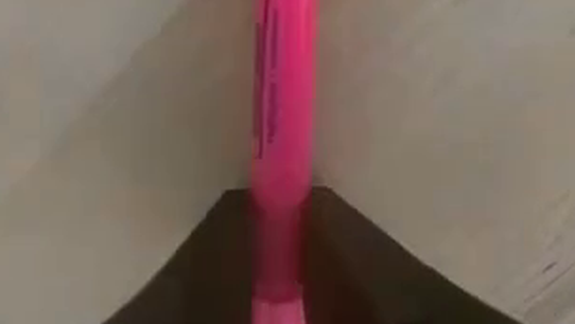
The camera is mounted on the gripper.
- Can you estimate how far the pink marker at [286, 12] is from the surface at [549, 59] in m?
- approx. 0.047 meters
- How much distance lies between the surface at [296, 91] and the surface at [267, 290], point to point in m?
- approx. 0.033 meters
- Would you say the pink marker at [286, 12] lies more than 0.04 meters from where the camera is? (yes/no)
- yes
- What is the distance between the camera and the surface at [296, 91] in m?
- approx. 0.097 meters
